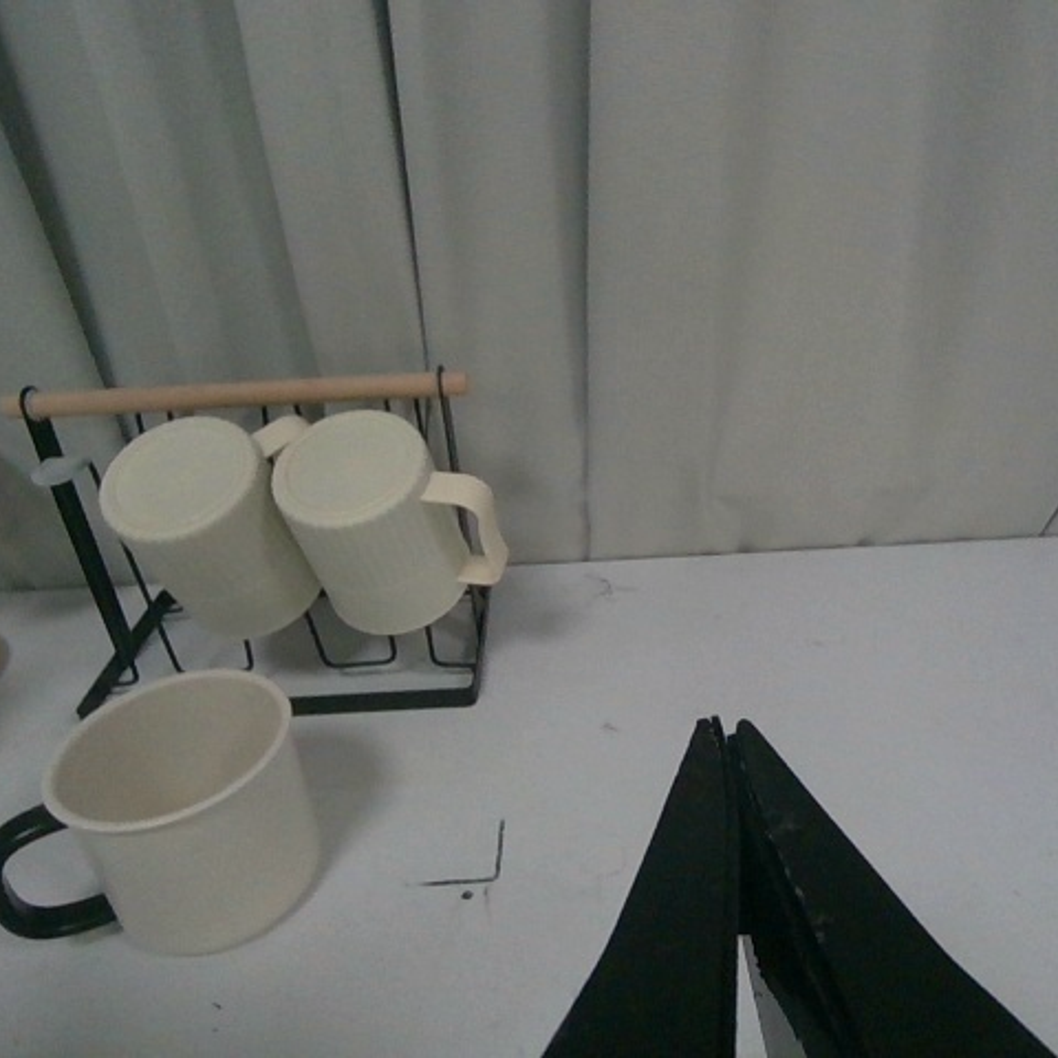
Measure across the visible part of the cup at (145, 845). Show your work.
Real span ≈ 10.9 cm
Opposite edges: (114, 703), (170, 952)
Span in pixels = √((170 - 114)² + (952 - 703)²) = 255 px
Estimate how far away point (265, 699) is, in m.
0.393
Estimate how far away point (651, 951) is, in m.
0.065
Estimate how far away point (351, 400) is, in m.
0.483
